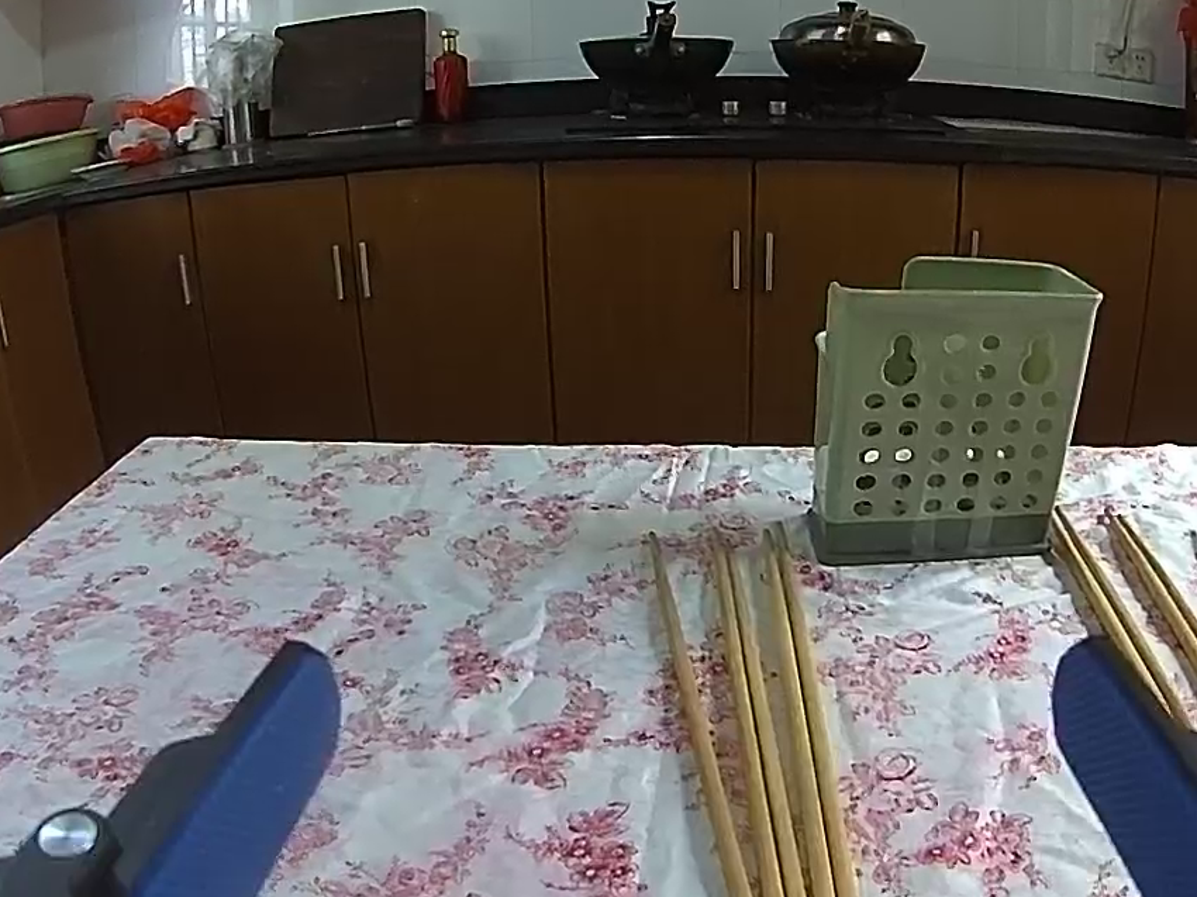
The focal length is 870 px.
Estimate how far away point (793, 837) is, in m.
0.26
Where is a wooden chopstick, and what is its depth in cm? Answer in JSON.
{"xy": [685, 672], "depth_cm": 34.5}
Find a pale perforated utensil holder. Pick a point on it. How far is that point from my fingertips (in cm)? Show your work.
Where the fingertips would meet: at (697, 637), depth ≈ 13.1 cm
Pale perforated utensil holder: at (951, 379), depth ≈ 39.3 cm
Ahead = object depth - fingertip depth = 39.3 - 13.1 = 26.2 cm
Right of the fingertips ≈ 11.8 cm
Down from the fingertips ≈ -5.0 cm
Straight-line distance = sqrt(ahead^2 + right^2 + down^2) = sqrt(26.2^2 + 11.8^2 + (-5.0)^2) = 29.2 cm
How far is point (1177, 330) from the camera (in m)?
1.57
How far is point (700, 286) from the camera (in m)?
1.56
